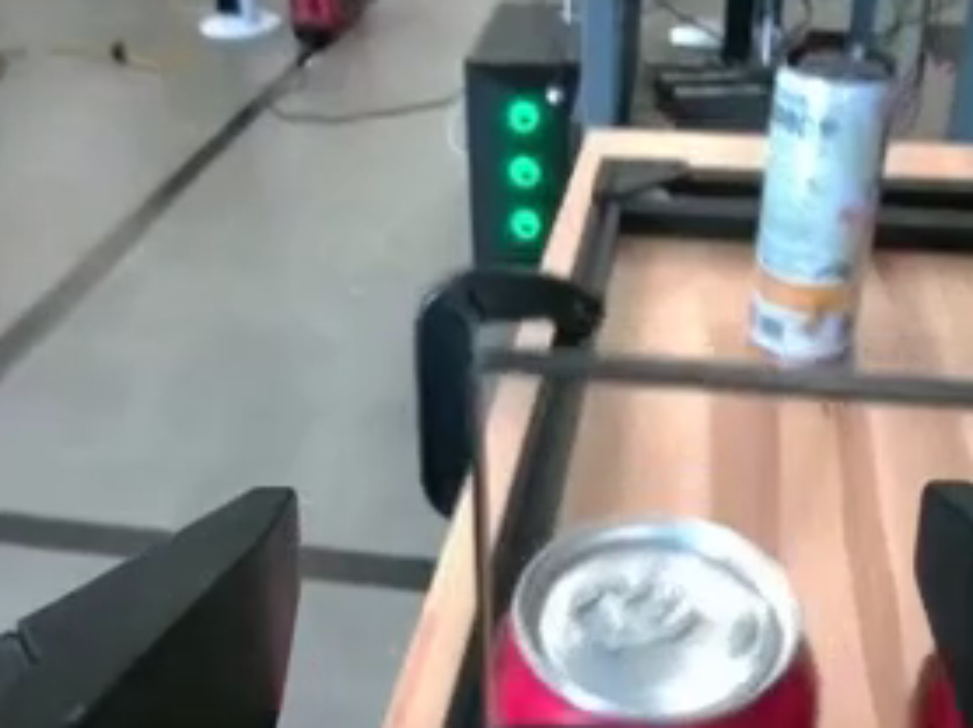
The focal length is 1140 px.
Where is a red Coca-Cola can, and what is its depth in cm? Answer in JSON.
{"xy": [652, 649], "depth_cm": 21.0}
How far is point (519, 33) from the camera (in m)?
2.388
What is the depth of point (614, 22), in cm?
170.7
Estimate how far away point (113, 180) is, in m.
3.065
